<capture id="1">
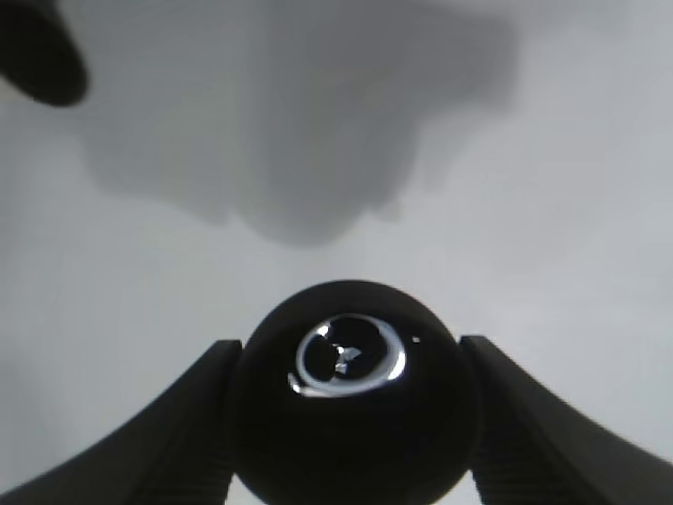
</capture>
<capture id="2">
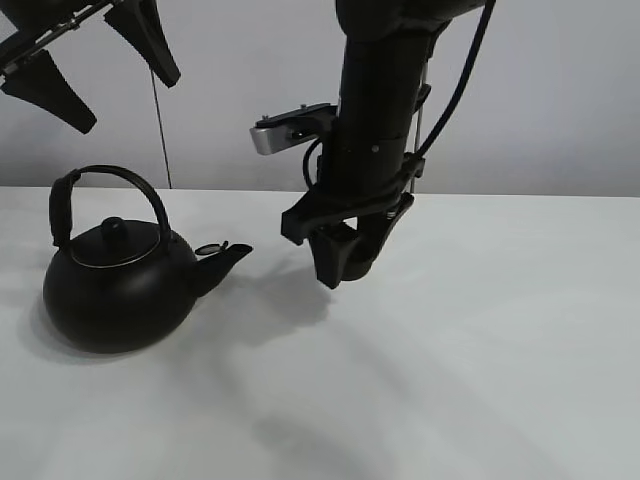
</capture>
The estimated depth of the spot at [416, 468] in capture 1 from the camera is 10.0 centimetres.
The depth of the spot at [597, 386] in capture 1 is 26.4 centimetres.
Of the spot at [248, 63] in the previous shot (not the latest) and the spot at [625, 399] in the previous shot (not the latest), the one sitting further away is the spot at [625, 399] in the previous shot (not the latest).
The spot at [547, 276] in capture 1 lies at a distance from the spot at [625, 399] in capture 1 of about 7.8 centimetres.
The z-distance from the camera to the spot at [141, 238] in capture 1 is 23.8 centimetres.
